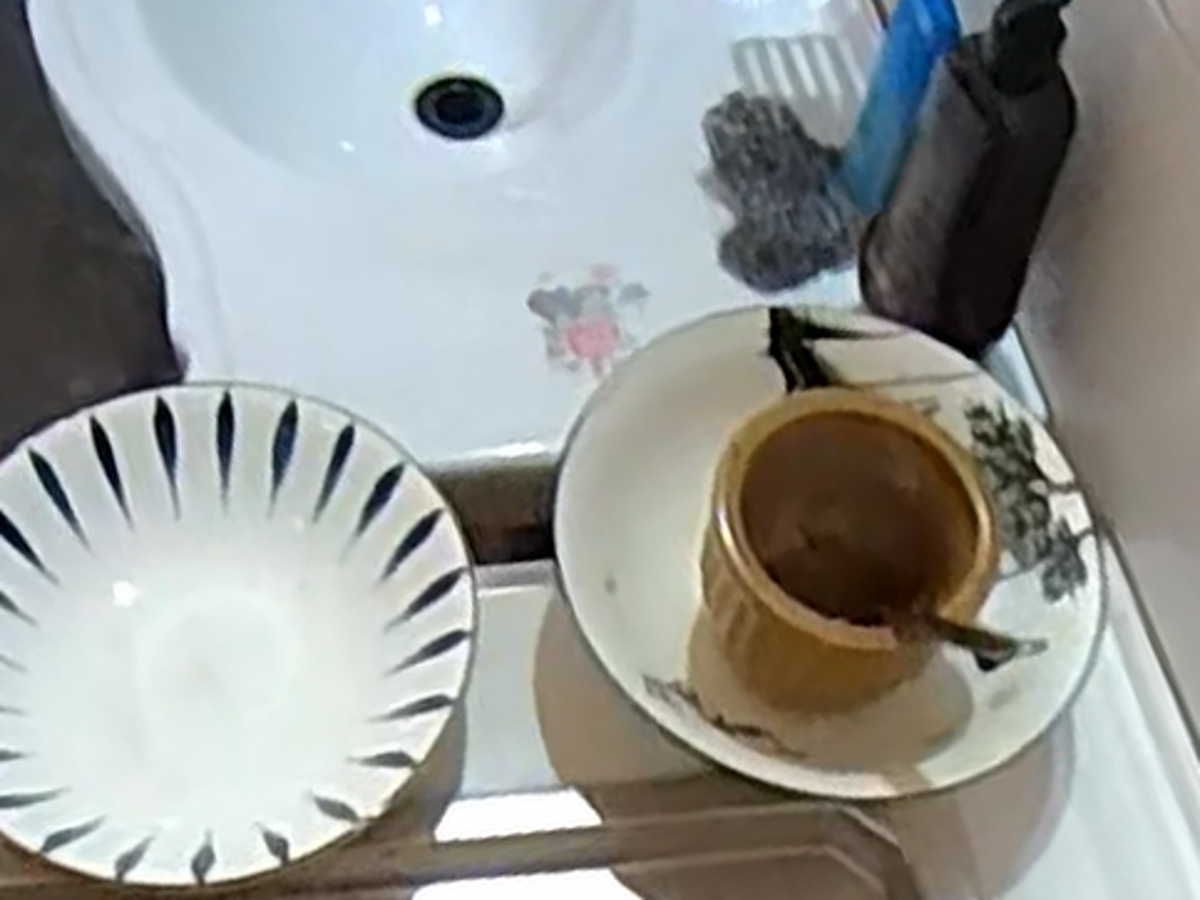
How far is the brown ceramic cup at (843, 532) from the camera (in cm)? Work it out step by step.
Edge pixels: (843, 387), (843, 715)
True size ≈ 12.0 cm
Apparent size = 715 - 387 = 328 px
Focal length ≈ 1750 px
Depth = focal length × true size / apparent size = 1750 × 12.0 / 328 = 64.0 cm
